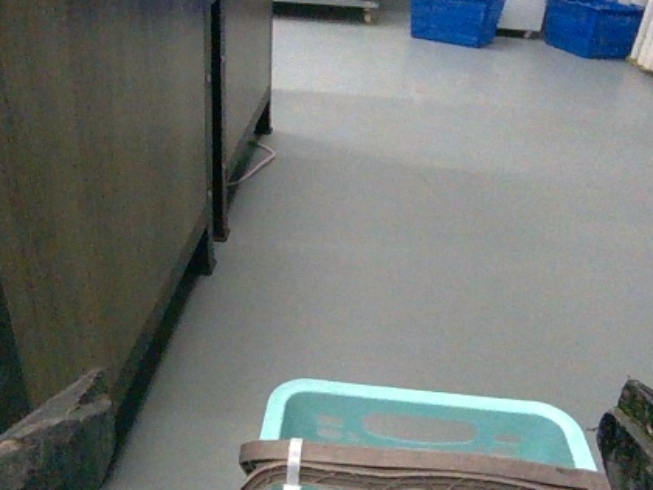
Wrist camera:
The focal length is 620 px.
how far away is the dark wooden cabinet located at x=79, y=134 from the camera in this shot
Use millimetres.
548 mm
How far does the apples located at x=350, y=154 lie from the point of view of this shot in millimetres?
Apples not found
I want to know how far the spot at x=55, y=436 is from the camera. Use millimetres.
79 mm
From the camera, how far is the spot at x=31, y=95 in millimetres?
444 mm
